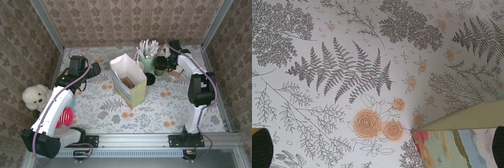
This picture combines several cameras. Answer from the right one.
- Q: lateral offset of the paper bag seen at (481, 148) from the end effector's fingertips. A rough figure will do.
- 0.09 meters to the right
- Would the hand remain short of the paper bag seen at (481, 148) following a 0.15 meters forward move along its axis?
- no
